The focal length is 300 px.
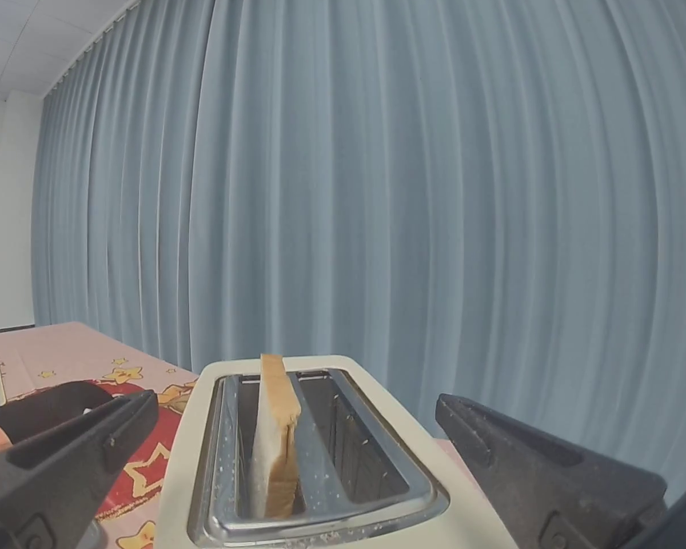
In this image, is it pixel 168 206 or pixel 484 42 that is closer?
pixel 484 42

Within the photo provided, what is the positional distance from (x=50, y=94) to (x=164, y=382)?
12.988 feet

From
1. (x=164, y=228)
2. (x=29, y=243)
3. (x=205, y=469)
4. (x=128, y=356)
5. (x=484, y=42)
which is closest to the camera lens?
(x=205, y=469)

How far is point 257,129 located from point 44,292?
295.5cm

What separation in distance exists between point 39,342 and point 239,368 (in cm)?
76.7

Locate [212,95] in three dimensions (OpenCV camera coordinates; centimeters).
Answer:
(-54.0, -76.2, 104.6)

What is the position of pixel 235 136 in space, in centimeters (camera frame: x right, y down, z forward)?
(-40.7, -53.4, 102.4)

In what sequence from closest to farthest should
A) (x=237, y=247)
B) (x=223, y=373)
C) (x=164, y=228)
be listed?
(x=223, y=373)
(x=237, y=247)
(x=164, y=228)

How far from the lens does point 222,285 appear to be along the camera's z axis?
115.6cm

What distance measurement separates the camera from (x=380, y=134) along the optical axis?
86.6 cm

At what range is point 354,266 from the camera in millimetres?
929

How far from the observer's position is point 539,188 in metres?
0.738

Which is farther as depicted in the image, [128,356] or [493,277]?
[493,277]

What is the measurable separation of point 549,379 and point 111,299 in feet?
7.109

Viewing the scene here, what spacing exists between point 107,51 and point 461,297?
2.790 m

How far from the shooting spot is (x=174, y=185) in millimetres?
1190

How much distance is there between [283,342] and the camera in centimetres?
103.7

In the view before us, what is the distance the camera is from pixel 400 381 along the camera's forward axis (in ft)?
3.011

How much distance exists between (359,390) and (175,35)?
1.878 meters

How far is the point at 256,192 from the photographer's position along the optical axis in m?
1.067

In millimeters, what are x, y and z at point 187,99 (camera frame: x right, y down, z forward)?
(-705, -813, 1115)

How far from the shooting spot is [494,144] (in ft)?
2.516

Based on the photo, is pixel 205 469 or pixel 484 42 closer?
pixel 205 469
